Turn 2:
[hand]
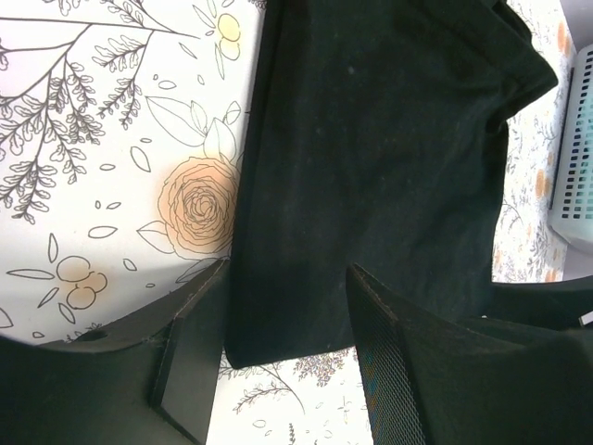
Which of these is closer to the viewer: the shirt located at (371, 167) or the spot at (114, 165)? the spot at (114, 165)
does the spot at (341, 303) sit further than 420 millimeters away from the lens no
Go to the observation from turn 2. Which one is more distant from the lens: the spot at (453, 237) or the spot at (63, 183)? the spot at (453, 237)
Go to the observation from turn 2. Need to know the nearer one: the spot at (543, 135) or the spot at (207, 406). the spot at (207, 406)
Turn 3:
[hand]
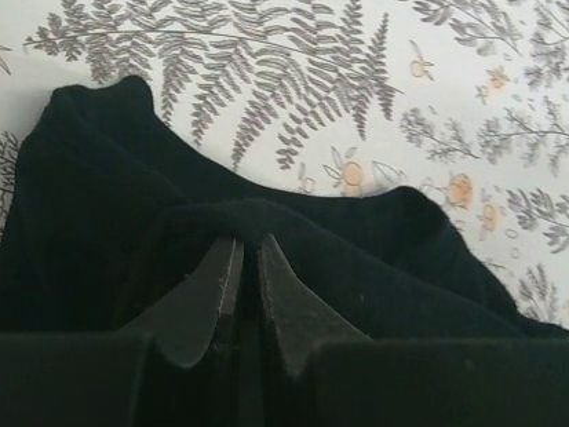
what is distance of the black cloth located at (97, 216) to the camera 161 millimeters
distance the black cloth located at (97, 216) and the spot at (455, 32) 206 millimeters
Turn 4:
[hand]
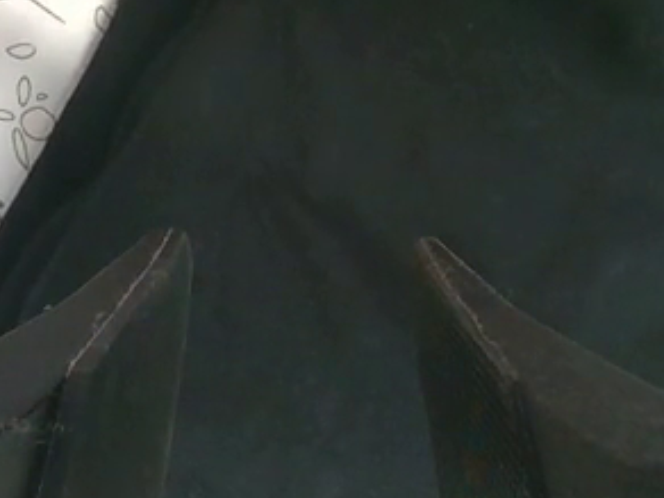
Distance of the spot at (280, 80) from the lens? 231 millimeters
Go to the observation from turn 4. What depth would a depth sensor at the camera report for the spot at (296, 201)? 243 millimeters
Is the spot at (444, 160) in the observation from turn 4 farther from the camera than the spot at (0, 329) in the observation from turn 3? yes
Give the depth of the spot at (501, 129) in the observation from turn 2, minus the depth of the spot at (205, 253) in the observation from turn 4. 62 millimeters
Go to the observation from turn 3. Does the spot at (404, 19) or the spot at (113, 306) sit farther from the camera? the spot at (404, 19)
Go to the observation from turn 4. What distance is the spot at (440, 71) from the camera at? 250 millimeters
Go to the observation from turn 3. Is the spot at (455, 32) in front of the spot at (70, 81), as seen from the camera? no
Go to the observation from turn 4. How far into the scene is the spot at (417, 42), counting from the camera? 245 millimeters
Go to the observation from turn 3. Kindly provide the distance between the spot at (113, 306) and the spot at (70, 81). 72 millimeters
